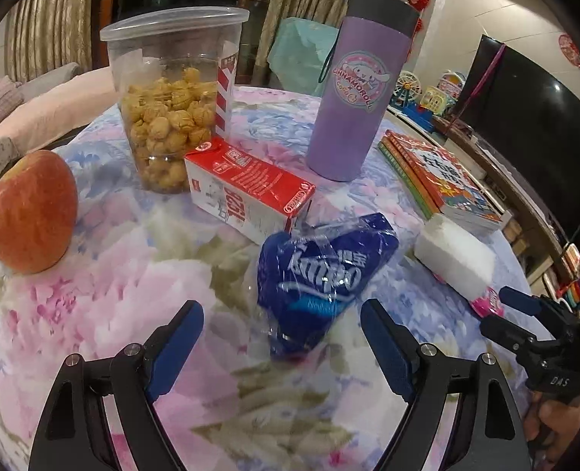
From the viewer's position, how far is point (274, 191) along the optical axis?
0.130 metres

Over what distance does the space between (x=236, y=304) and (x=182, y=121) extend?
0.124 m

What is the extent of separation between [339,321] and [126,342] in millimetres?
124

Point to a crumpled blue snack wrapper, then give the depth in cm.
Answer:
(322, 271), 10.2 cm

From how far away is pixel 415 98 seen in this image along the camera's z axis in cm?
132.2

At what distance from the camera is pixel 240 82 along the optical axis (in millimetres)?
2020

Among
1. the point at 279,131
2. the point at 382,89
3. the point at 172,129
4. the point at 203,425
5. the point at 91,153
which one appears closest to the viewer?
the point at 203,425

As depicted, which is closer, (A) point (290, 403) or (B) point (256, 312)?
(A) point (290, 403)

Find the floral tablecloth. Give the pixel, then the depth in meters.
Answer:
(112, 294), 0.110 meters

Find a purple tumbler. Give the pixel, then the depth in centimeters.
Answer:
[352, 103], 17.2 centimeters

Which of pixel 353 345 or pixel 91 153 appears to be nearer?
pixel 353 345

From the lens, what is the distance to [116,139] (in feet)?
0.687

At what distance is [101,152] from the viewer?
7.32 inches

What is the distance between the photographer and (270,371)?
105 millimetres

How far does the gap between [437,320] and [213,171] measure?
190 mm

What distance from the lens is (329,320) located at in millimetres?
96

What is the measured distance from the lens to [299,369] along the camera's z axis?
10.8 cm

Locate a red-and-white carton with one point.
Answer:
(249, 191)

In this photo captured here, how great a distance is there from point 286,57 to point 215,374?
210.5 centimetres

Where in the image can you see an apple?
(31, 214)

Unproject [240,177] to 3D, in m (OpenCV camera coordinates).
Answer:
(-0.029, -0.034, 0.133)

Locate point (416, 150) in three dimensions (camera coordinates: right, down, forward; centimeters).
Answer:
(18.1, -12.2, 28.7)
